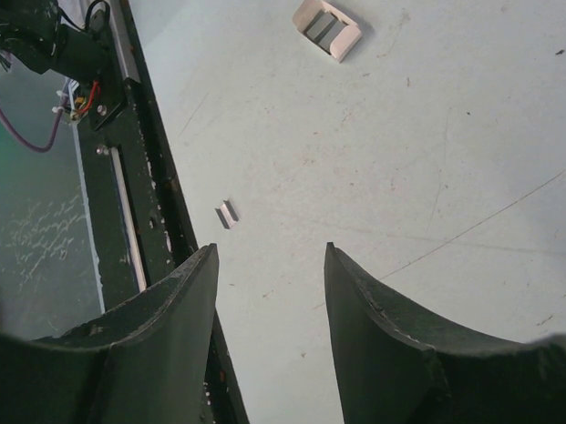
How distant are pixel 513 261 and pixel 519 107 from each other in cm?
10.1

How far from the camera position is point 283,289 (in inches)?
12.99

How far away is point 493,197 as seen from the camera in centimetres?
25.7

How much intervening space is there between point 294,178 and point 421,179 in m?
0.11

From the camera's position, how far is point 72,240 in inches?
20.15

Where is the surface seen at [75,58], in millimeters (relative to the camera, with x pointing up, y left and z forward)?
(201, 272, 503)

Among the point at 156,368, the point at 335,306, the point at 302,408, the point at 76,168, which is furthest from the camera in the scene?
the point at 76,168

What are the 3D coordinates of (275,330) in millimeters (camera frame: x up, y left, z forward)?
(-99, 6, 326)

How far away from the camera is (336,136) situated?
0.33 metres

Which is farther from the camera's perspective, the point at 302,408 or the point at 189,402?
the point at 302,408

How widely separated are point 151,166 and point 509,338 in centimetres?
38.5

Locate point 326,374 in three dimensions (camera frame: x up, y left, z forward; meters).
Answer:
(-0.122, -0.033, 0.296)

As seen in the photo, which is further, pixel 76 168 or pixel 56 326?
pixel 76 168

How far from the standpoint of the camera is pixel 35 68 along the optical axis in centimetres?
48.3

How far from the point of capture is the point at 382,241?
29.2cm

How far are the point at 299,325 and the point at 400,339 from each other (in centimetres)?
26.0

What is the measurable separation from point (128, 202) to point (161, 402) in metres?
0.43

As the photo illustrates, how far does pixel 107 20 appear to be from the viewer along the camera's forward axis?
0.55 m

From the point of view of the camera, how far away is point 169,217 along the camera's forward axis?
1.406 feet

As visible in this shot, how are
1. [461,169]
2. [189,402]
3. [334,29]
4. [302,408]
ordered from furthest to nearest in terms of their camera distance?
[334,29], [302,408], [461,169], [189,402]

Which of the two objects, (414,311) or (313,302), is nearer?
(414,311)

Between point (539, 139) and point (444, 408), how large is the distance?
0.25 m

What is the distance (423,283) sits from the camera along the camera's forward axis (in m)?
0.27
